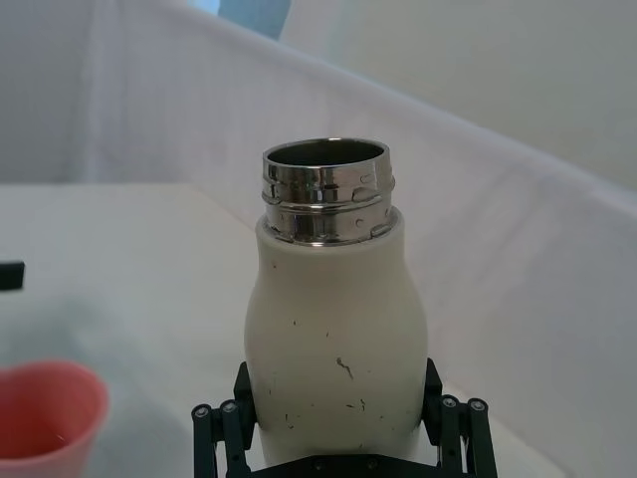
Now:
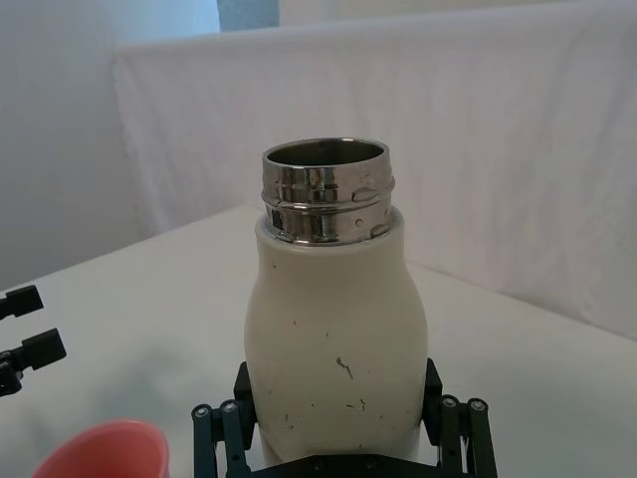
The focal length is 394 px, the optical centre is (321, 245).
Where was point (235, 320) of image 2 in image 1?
[161, 293]
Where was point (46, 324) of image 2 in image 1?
out of view
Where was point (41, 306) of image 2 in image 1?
out of view
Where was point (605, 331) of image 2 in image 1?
[458, 389]
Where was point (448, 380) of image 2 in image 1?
hidden
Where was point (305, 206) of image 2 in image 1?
moved
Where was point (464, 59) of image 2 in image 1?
[429, 145]
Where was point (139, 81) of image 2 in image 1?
[124, 20]
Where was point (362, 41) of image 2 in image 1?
[355, 93]
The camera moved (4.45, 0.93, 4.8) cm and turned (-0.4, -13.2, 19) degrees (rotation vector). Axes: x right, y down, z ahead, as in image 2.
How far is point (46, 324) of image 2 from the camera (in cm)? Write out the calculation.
Same point in image 1: out of view, so can't triangulate
Depth by eye: about 45.2 cm
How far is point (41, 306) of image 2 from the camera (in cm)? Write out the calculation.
Same point in image 1: out of view, so can't triangulate
Depth by eye: about 29.0 cm
